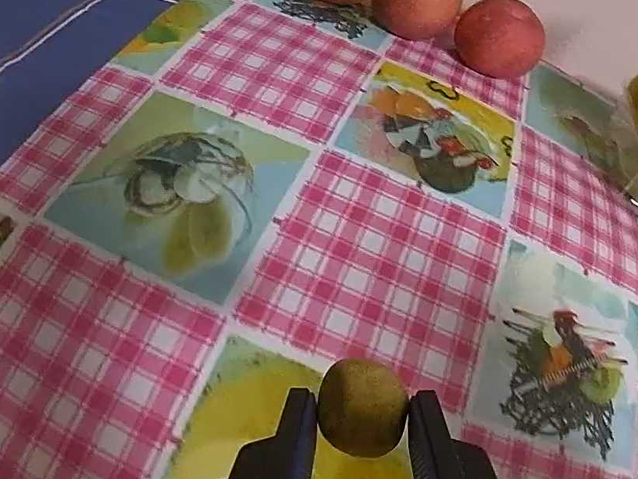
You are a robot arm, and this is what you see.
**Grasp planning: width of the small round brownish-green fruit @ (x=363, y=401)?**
0.8 in.

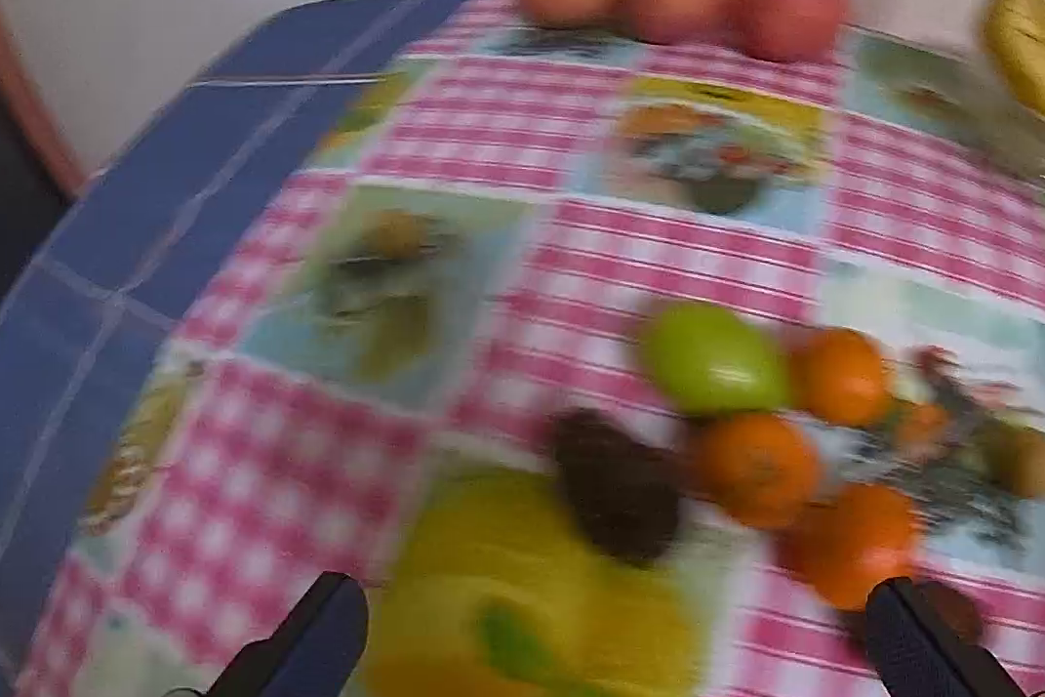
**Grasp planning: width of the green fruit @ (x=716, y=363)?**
1.8 in.

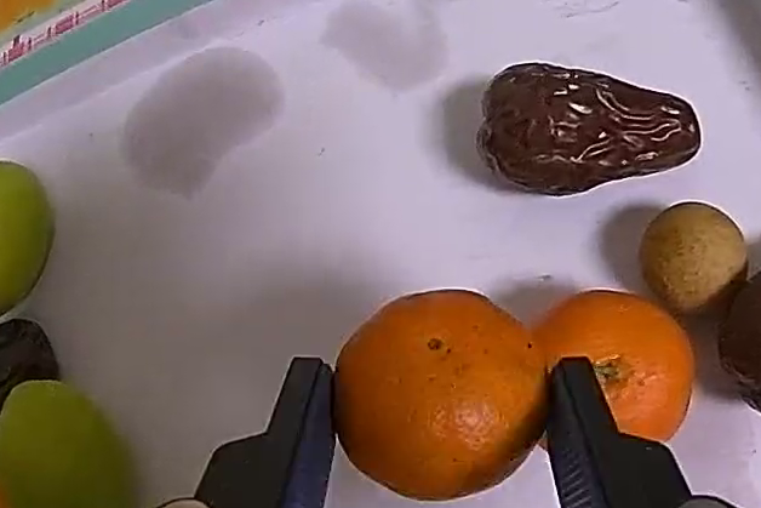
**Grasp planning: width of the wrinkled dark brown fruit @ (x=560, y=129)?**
1.1 in.

